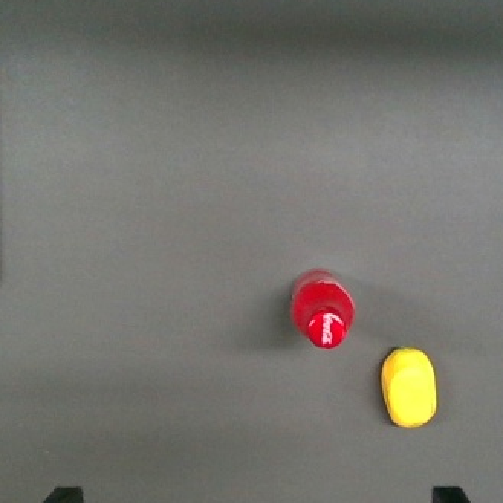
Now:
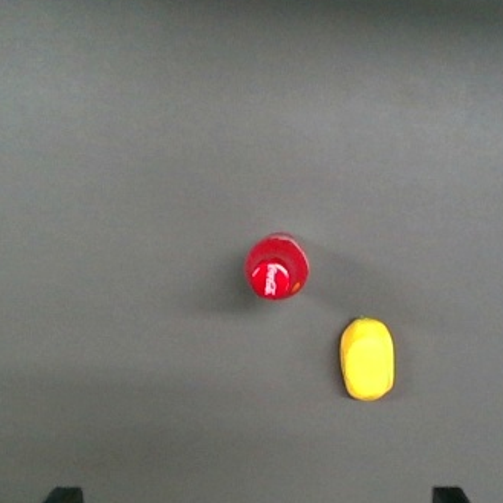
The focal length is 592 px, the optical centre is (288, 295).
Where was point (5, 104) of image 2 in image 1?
[40, 160]
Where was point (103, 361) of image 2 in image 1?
[149, 404]
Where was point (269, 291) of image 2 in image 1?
[326, 340]
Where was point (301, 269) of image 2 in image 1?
[349, 311]
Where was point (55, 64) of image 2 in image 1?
[87, 119]
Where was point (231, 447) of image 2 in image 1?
[280, 479]
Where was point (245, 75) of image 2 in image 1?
[273, 118]
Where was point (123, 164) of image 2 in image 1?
[158, 211]
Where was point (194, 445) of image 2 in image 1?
[244, 480]
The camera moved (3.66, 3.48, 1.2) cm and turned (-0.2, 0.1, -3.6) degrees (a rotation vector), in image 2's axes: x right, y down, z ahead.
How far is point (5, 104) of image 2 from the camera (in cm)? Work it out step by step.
Same point in image 1: (40, 160)
Lens distortion: small
Corrected for the turn = (40, 160) rotated by (0.2, -0.1, 3.6) degrees = (48, 142)
Parallax in x = 48 - 5 = 43 px
Pixels from centre = 48 - 288 = -240 px
Depth = (focal length * move right - pixels from centre * move ahead) / parallax = (592 * 3.66 - (-240) * 1.2) / 43 = (2166.72 - (-288)) / 43 = 2454.72 / 43 = 57.1 cm
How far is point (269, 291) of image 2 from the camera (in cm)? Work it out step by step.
Same point in image 1: (326, 340)
Lens distortion: small
Corrected for the turn = (326, 340) rotated by (0.2, -0.1, 3.6) degrees = (322, 340)
Parallax in x = 322 - 269 = 53 px
Pixels from centre = 322 - 288 = 34 px
Depth = (focal length * move right - pixels from centre * move ahead) / parallax = (592 * 3.66 - 34 * 1.2) / 53 = (2166.72 - 40.8) / 53 = 2125.92 / 53 = 40.1 cm
